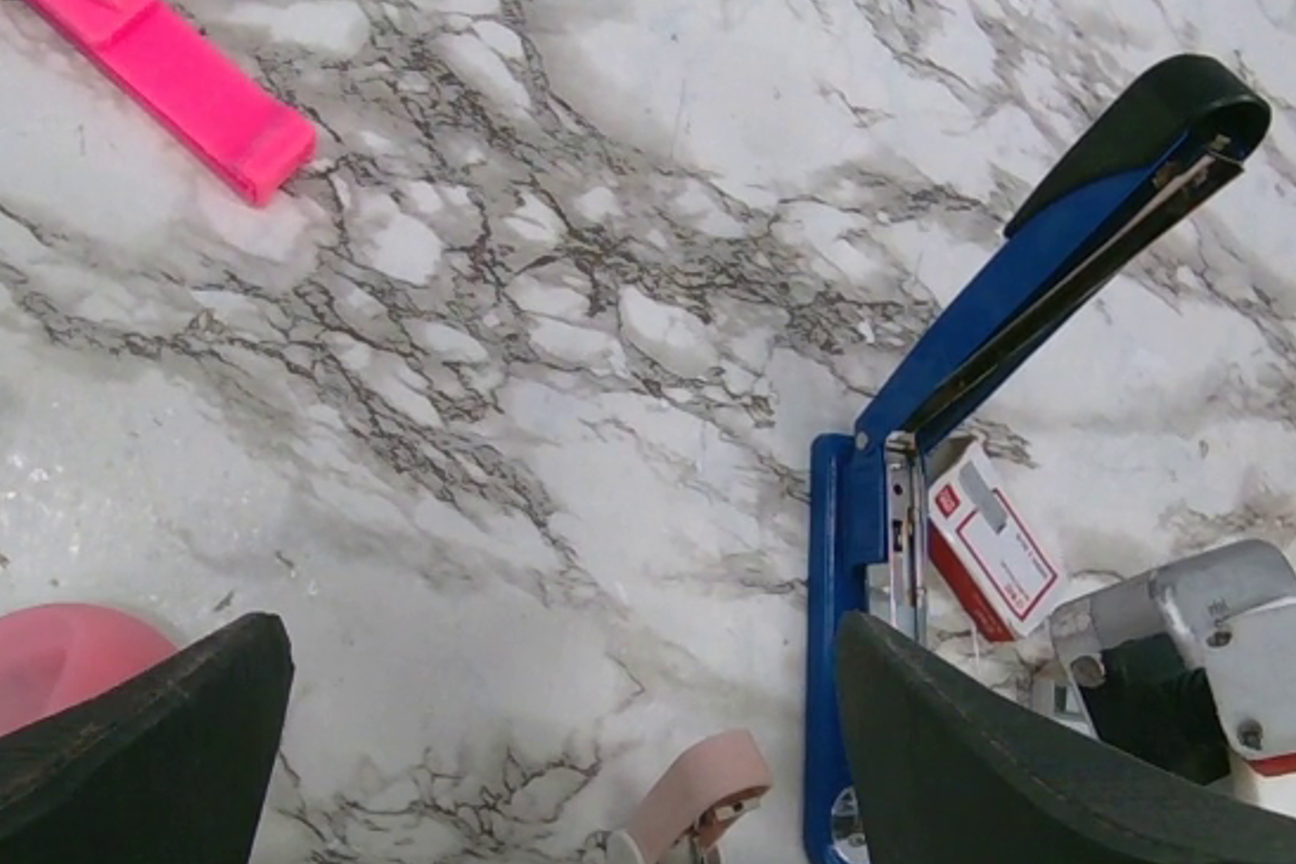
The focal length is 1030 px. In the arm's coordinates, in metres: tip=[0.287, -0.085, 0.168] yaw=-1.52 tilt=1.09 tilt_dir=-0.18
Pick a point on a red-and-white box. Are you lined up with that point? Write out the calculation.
Red-and-white box: pixel (993, 564)
Going straight down, the gripper lands at: (348, 660)
Offset right in the image ≈ 0.225 m
Offset up in the image ≈ 0.037 m
Image right, in the arm's axes = (cos(yaw), sin(yaw)) = (cos(-1.52), sin(-1.52)) = (0.051, -0.999)
Image up, in the arm's axes = (-sin(yaw), cos(yaw)) = (0.999, 0.051)
Move = offset right · image right + offset up · image up = 0.225 · (0.051, -0.999) + 0.037 · (0.999, 0.051) = (0.048, -0.223) m
Target = tip + move = (0.287, -0.085) + (0.048, -0.223) = (0.335, -0.308) m
Distance to move = √(0.048² + (-0.223)²) = 0.228 m
Lined up (within 0.02 m)? 0.228 ≥ 0.02, so no
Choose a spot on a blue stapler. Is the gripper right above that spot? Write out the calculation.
Blue stapler: pixel (1162, 152)
Going straight down, the gripper lands at: (348, 660)
Offset right in the image ≈ 0.163 m
Offset up in the image ≈ 0.122 m
Image right, in the arm's axes = (cos(yaw), sin(yaw)) = (cos(-1.52), sin(-1.52)) = (0.051, -0.999)
Image up, in the arm's axes = (-sin(yaw), cos(yaw)) = (0.999, 0.051)
Move = offset right · image right + offset up · image up = 0.163 · (0.051, -0.999) + 0.122 · (0.999, 0.051) = (0.130, -0.157) m
Target = tip + move = (0.287, -0.085) + (0.130, -0.157) = (0.417, -0.242) m
Distance to move = √(0.130² + (-0.157)²) = 0.204 m
Lined up (within 0.02 m)? 0.204 ≥ 0.02, so no
